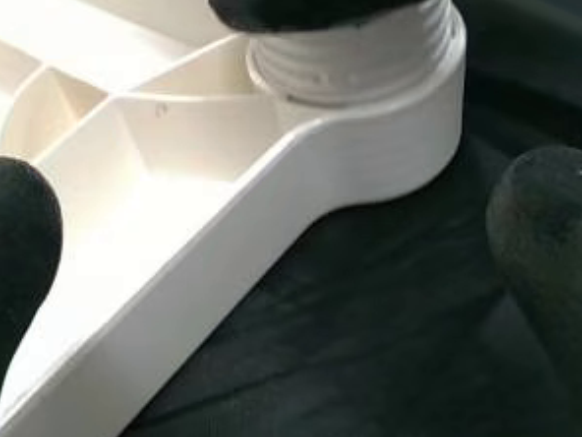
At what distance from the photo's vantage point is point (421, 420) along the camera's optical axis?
0.17 meters

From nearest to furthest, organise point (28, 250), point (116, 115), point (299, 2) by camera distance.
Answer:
point (28, 250), point (299, 2), point (116, 115)

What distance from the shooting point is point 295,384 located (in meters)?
0.17

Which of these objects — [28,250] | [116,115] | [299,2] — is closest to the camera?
[28,250]

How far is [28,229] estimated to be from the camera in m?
0.09

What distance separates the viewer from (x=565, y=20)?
0.23m

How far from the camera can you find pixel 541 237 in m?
0.09

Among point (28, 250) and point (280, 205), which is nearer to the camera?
point (28, 250)

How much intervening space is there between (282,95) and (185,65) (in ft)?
0.08

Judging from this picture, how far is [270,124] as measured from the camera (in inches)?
7.34

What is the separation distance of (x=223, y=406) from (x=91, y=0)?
0.15m

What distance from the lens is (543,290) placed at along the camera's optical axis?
91mm

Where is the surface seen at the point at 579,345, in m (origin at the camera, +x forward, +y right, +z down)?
(0.085, 0.029, 0.013)

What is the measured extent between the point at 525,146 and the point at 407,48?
2.09 inches

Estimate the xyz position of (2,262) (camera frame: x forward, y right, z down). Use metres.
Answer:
(0.075, -0.028, 0.004)

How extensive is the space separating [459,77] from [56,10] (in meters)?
0.15

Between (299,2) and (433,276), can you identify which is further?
(433,276)

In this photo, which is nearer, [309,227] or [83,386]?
[83,386]

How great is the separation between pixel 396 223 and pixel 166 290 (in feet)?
0.21

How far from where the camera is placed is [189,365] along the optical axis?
0.594 feet

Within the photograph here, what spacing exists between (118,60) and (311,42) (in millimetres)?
102

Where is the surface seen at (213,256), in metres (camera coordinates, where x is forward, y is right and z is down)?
(0.165, -0.016, 0.008)

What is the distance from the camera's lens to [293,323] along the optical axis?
184 millimetres
